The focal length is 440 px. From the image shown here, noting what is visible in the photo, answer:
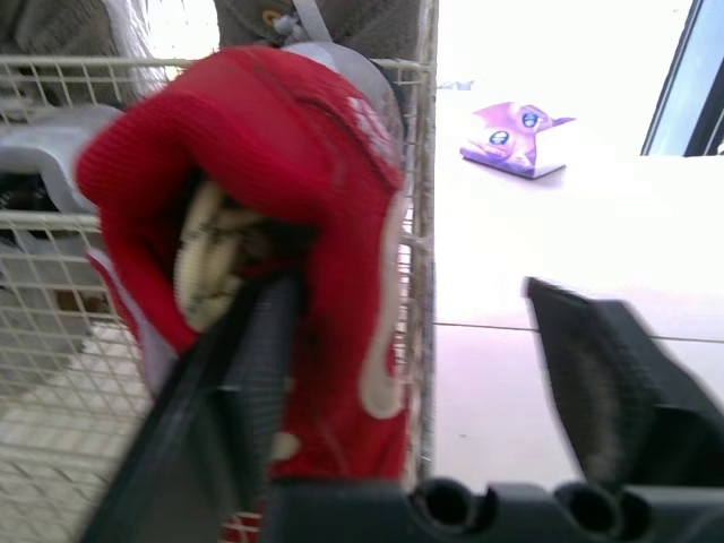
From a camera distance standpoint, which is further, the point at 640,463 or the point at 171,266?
the point at 171,266

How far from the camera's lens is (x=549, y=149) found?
57.4cm

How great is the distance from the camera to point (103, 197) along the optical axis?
8.2cm

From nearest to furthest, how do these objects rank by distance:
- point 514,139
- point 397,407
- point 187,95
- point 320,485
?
point 320,485
point 187,95
point 397,407
point 514,139

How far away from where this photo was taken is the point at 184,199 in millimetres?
88

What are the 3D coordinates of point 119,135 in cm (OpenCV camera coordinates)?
(-4.3, -2.4, 7.8)

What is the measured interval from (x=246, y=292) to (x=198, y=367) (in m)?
0.022

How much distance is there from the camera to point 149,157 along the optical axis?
0.078m

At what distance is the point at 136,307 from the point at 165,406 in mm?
36

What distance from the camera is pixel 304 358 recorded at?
3.80 inches

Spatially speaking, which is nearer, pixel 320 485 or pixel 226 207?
pixel 320 485

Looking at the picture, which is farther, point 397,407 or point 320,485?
point 397,407

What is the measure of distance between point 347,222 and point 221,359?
0.035 metres

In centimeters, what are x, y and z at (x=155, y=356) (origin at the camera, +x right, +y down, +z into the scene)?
(-4.4, 1.9, 9.4)

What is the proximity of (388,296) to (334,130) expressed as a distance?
0.117 feet

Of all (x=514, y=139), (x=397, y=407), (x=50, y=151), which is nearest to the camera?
(x=397, y=407)

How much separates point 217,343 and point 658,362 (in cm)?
6.9

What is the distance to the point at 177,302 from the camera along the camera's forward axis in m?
0.085

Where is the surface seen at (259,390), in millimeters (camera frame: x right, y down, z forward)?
(-16, 19, 69)

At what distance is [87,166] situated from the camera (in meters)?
0.080

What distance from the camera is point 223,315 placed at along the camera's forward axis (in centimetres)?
7.9

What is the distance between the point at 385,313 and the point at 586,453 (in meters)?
0.045

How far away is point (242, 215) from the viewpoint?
86 millimetres
